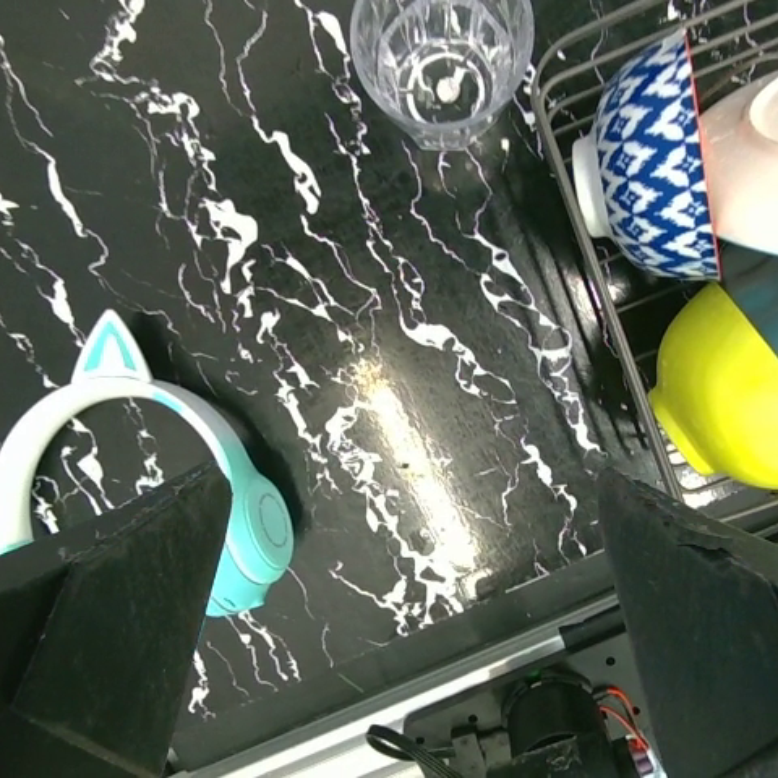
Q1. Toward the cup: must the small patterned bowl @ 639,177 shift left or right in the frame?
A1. Left.

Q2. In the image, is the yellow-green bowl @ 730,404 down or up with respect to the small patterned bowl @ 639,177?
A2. Down.

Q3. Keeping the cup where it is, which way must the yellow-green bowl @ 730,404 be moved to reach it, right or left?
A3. Left.

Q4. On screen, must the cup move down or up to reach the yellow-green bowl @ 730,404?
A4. Down.

